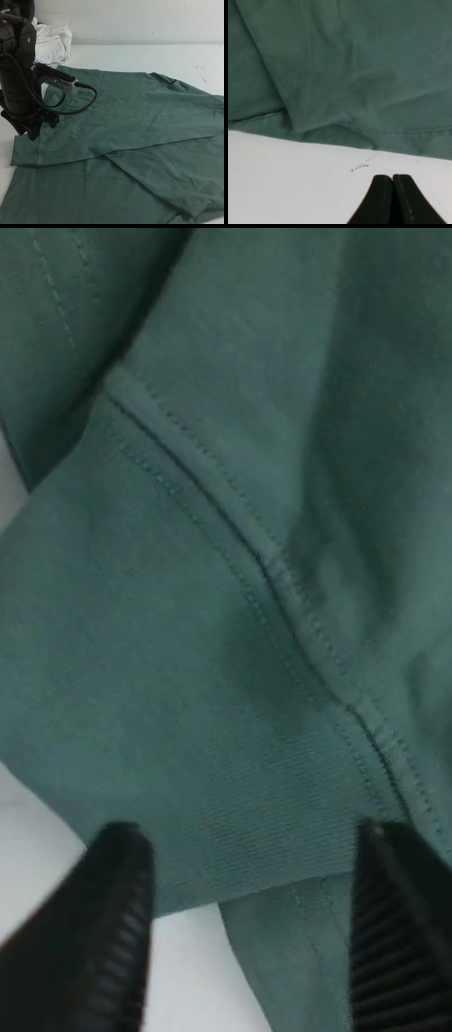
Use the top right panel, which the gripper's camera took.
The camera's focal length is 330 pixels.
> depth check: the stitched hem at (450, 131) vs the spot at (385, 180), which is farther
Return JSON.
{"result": "stitched hem at (450, 131)"}
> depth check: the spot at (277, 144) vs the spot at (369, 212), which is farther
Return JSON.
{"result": "spot at (277, 144)"}
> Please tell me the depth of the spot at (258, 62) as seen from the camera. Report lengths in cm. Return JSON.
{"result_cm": 32.5}
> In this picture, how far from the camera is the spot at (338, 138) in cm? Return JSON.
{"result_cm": 30.0}
